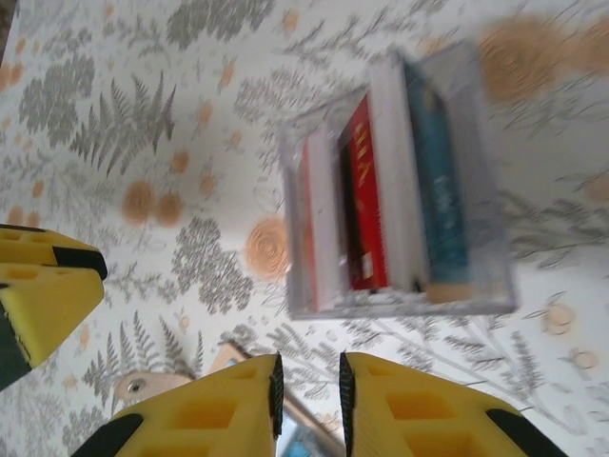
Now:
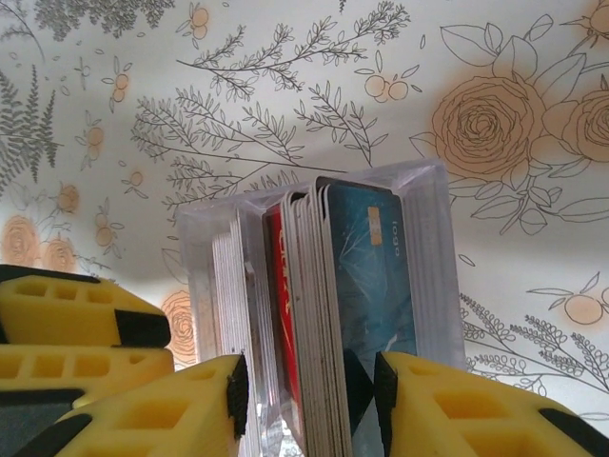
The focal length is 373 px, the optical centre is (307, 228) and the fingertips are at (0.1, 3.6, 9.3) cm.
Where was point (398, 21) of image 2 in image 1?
[439, 1]
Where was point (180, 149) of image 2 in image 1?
[271, 112]
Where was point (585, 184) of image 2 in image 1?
[596, 91]
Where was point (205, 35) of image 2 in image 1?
[293, 30]
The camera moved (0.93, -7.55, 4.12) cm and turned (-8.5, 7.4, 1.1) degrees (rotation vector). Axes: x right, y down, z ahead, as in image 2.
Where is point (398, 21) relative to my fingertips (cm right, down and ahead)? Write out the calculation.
Match in image 1: (439, 1)
Lens distortion: small
Without the rotation = (439, 1) rotated by (8.5, -7.4, -1.1) degrees = (393, -74)
Parallax in y = -74 - 21 = -95 px
Pixels from centre = -74 - 228 = -302 px
Depth = (focal length × move down - pixels from centre × move ahead) / parallax = (373 × (-7.55) - (-302) × 4.12) / (-95) = (-2816.15 - (-1244.24)) / (-95) = -1571.91 / (-95) = 16.5 cm
Right of the camera = (x - centre x) × depth / focal length = (398 - 307) × 16.5 / 373 = 4.0 cm
Down from the camera = (y - centre y) × depth / focal length = (21 - 228) × 16.5 / 373 = -9.2 cm
Offset = (right, down, depth) - fingertips = (4.0, -9.2, 16.5) - (0.1, 3.6, 9.3) = (3.9, -12.8, 7.2) cm
Is that point where the fingertips would close? no
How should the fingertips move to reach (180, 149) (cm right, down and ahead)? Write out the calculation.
Match in image 1: (271, 112)
Lens distortion: small
Without the rotation = (271, 112) rotated by (8.5, -7.4, -1.1) degrees = (215, 46)
Parallax in y = 46 - 149 = -103 px
Pixels from centre = 46 - 228 = -182 px
Depth = (focal length × move down - pixels from centre × move ahead) / parallax = (373 × (-7.55) - (-182) × 4.12) / (-103) = (-2816.15 - (-749.84)) / (-103) = -2066.31 / (-103) = 20.1 cm
Right of the camera = (x - centre x) × depth / focal length = (180 - 307) × 20.1 / 373 = -6.8 cm
Down from the camera = (y - centre y) × depth / focal length = (149 - 228) × 20.1 / 373 = -4.3 cm
Offset = (right, down, depth) - fingertips = (-6.8, -4.3, 20.1) - (0.1, 3.6, 9.3) = (-6.9, -7.9, 10.8) cm
Is that point where the fingertips would close? no
